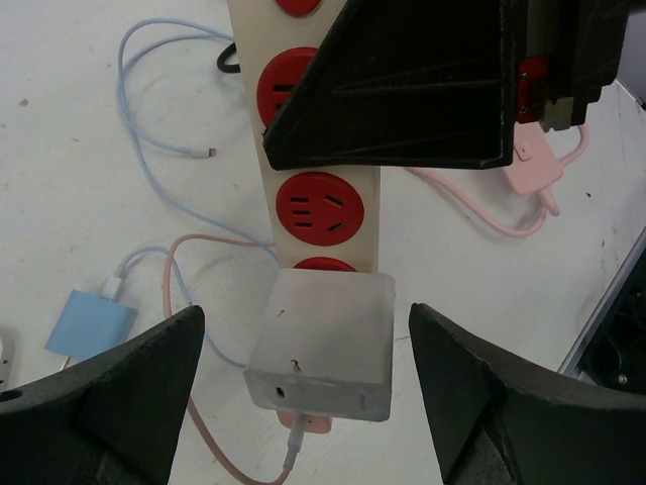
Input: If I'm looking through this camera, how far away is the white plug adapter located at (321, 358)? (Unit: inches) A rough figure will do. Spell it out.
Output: six inches
